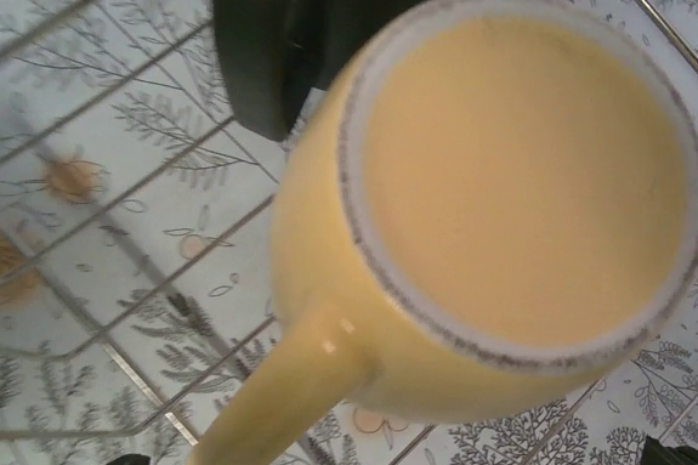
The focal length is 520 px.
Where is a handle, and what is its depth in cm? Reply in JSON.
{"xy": [317, 367], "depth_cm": 8.0}
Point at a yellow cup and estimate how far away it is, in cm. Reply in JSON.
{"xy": [396, 345], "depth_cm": 7.2}
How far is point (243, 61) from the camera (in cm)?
10.5
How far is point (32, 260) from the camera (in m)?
0.180
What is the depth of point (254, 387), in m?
0.089
